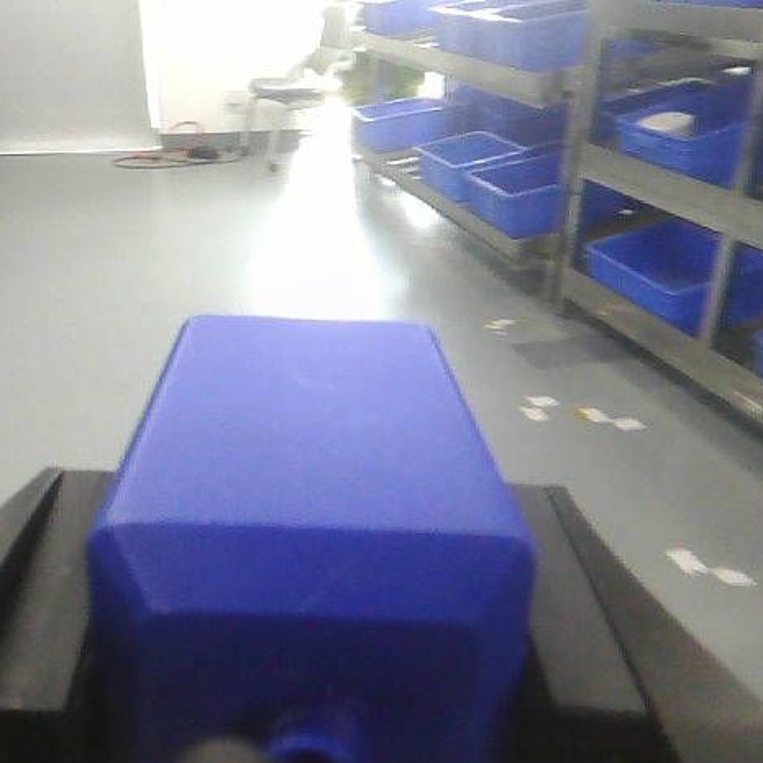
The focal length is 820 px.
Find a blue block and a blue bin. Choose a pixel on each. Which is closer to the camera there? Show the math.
Blue block: at (310, 550), depth ≈ 7.8 cm
Blue bin: at (657, 263), depth ≈ 252.3 cm
Compare the depths: 7.8 < 252.3
Closer to the camera: blue block
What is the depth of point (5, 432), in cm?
201.3
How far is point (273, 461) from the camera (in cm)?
9.1
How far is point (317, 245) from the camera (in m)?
3.319
